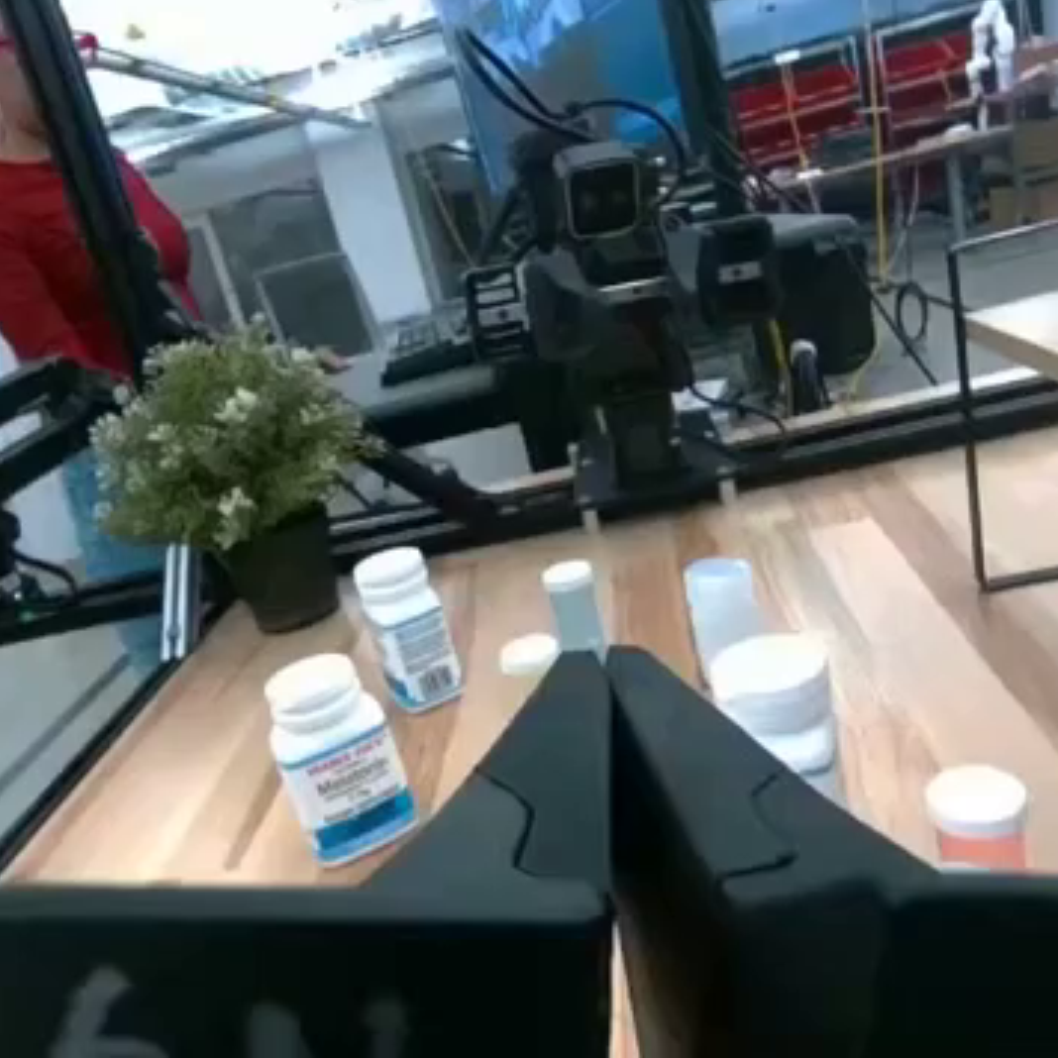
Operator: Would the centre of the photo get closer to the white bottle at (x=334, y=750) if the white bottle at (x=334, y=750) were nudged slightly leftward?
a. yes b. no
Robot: b. no
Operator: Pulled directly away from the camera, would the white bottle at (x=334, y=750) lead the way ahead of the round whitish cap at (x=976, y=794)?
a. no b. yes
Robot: b. yes
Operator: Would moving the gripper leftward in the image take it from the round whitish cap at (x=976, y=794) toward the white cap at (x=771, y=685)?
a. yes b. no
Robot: a. yes
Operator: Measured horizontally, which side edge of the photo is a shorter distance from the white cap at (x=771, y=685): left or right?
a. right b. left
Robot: a. right
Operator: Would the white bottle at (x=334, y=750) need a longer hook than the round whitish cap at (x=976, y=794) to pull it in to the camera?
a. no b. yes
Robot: b. yes
